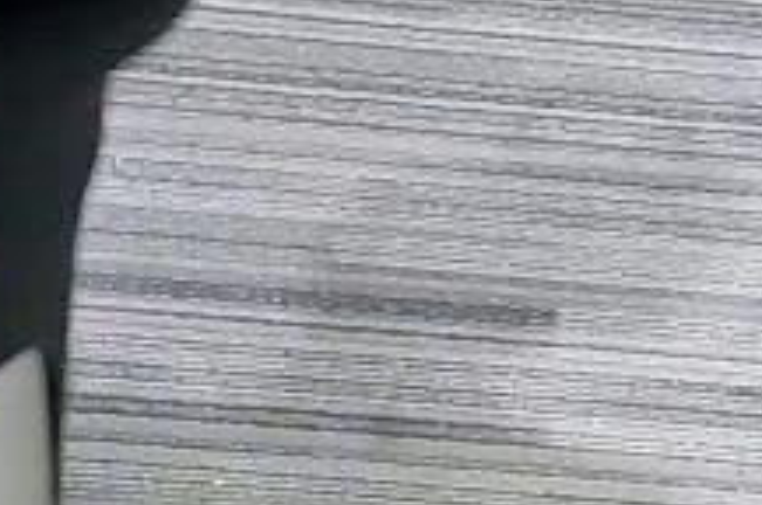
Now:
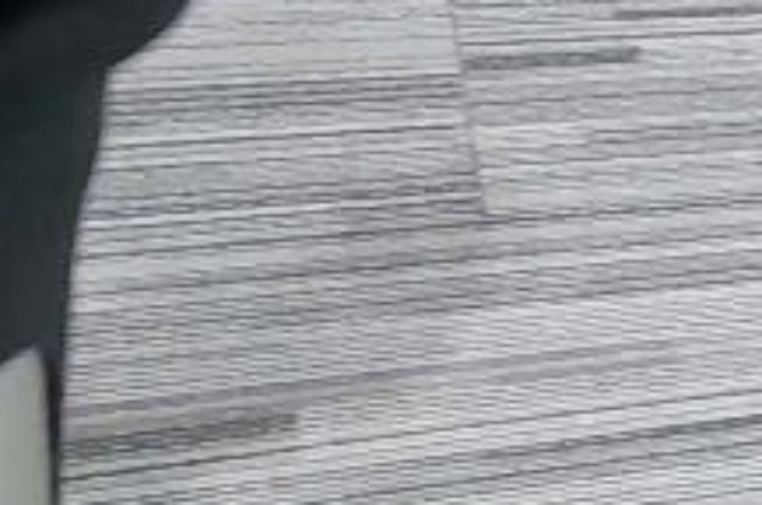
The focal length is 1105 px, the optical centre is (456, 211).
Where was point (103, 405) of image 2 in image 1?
[382, 267]
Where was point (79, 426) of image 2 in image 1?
[356, 282]
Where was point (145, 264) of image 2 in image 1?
[434, 144]
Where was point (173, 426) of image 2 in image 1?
[441, 299]
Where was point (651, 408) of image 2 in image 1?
out of view
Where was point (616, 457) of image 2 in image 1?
out of view
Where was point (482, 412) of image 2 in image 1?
[742, 348]
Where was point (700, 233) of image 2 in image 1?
out of view
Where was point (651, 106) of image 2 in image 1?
out of view
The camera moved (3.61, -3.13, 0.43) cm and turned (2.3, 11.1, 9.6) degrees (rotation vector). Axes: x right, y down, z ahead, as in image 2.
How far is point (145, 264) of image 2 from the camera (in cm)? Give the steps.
In image 1: (434, 144)
Lens distortion: small
Corrected for the turn = (434, 144) rotated by (-2.3, -11.1, -9.6) degrees = (210, 210)
Shift in x = 210 − 145 = 65 px
Pixels from centre = 210 − 456 = -246 px
Depth = (focal length × move right − pixels from centre × move ahead) ÷ shift = (1105 × 3.61 − (-246) × 0.43) ÷ 65 = (3989.05 − (-105.78)) ÷ 65 = 4094.83 ÷ 65 = 63.0 cm
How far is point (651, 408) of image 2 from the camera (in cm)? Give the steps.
In image 1: out of view, so can't triangulate
Depth ≈ 65.5 cm
